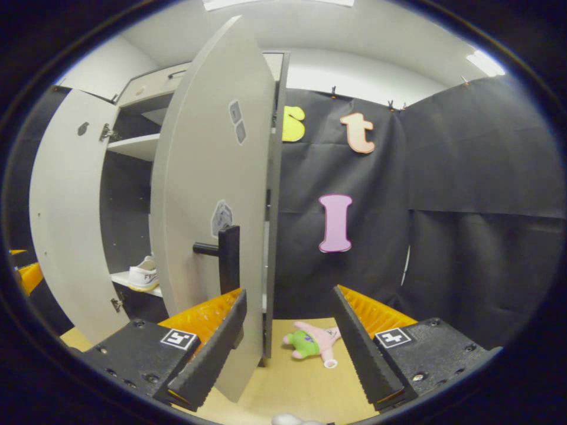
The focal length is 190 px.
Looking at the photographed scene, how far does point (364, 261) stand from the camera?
0.908 m

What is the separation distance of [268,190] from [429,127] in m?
0.918

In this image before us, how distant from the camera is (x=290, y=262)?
930mm

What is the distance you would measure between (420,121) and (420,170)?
314 mm

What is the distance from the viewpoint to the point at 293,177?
92.7cm

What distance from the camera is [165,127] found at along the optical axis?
11.4 centimetres

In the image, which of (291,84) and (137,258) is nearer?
(137,258)

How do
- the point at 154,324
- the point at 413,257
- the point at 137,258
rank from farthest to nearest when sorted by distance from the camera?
the point at 413,257
the point at 137,258
the point at 154,324

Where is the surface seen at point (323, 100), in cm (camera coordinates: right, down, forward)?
(23.2, -73.6, 89.6)

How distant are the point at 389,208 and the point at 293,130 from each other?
0.680m

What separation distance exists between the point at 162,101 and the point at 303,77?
0.908 m

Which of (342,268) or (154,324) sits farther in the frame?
(342,268)

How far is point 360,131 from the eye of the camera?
0.887 metres

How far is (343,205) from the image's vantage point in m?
0.912

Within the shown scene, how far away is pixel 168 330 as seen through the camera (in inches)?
2.49

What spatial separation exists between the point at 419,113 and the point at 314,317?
1.436 meters

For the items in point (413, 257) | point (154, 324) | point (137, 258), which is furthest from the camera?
point (413, 257)

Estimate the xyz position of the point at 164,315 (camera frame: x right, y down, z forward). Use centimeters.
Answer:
(-43.7, 42.3, 48.7)

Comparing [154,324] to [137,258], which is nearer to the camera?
[154,324]

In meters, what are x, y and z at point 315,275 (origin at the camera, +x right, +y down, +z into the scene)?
(0.165, 0.374, 0.925)

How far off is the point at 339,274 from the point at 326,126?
0.906 meters

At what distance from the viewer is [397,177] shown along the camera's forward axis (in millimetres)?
874

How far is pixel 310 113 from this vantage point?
89.8 cm
